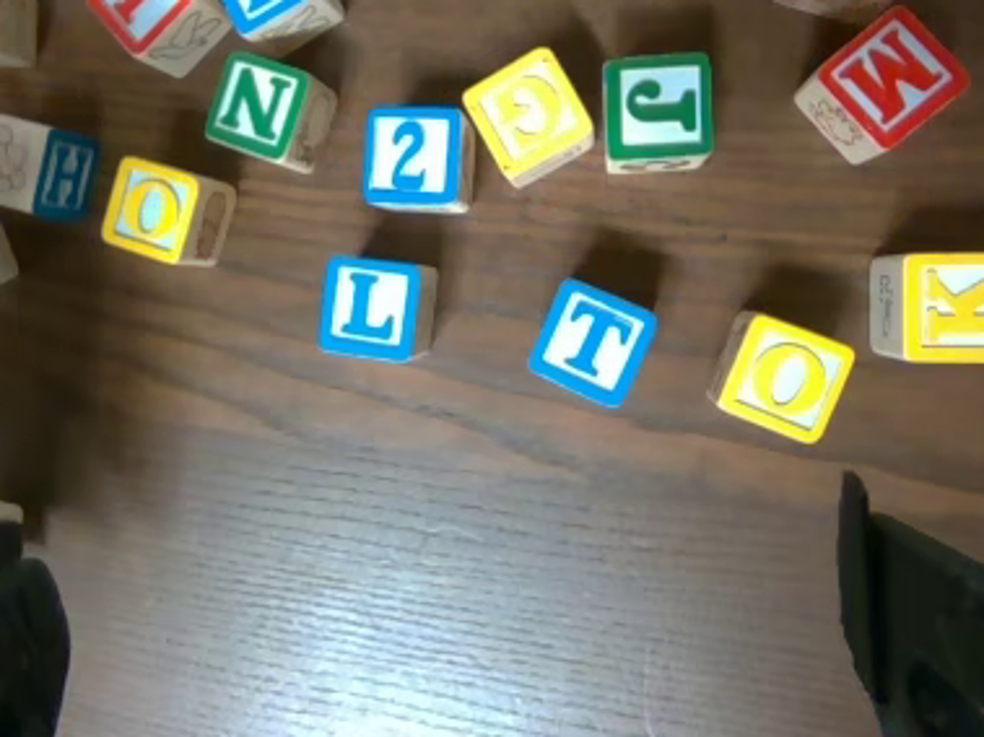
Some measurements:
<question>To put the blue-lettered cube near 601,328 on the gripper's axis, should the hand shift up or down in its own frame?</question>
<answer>Down</answer>
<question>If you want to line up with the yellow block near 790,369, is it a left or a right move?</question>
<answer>Right</answer>
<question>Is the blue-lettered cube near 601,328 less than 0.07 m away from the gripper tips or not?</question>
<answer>No</answer>
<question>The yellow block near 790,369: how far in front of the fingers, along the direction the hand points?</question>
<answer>About 13.8 cm</answer>
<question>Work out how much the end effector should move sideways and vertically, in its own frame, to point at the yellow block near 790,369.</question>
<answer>10.2 cm right, 4.5 cm down</answer>
